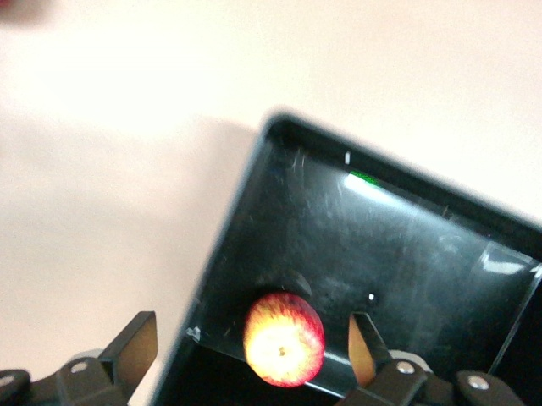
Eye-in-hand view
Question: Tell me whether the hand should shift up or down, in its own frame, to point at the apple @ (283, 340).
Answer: down

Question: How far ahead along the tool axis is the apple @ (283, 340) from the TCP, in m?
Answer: 0.092 metres

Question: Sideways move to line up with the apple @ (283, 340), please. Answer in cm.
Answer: 1.8 centimetres right

